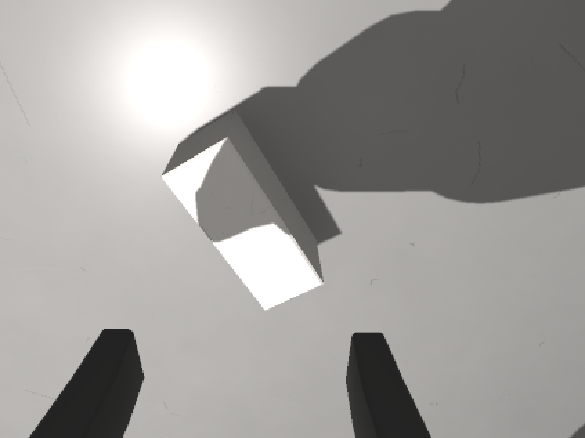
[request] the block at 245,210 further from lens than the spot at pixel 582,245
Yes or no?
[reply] No
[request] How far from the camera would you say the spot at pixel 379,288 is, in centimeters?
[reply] 25.0 centimeters
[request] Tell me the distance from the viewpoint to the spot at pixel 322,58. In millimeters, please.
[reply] 189 millimeters
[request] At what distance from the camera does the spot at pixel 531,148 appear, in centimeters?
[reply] 21.3 centimeters
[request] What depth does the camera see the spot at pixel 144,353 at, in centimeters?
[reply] 26.8 centimeters
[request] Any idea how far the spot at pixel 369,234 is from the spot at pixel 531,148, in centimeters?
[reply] 8.5 centimeters
